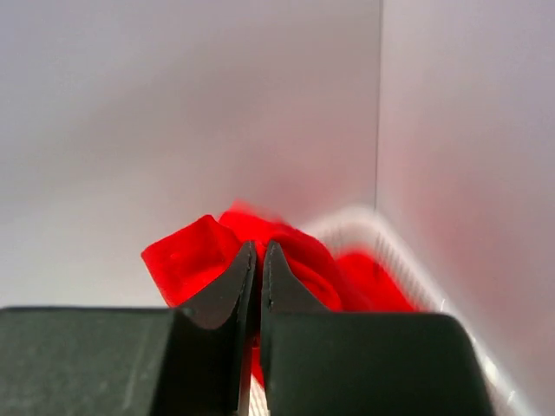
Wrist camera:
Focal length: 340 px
Input: How far into the scene is the spot at (315, 214), counting from the camera in inches? No need to be exact. Leave out the unit.
Output: 18
Input: How far into the scene is the spot at (155, 237), counting from the camera in inches? No need to be exact. Leave out the unit.
Output: 15
Input: How far into the scene is the spot at (115, 177), counting from the camera in inches? No need to be exact. Leave out the unit.
Output: 12
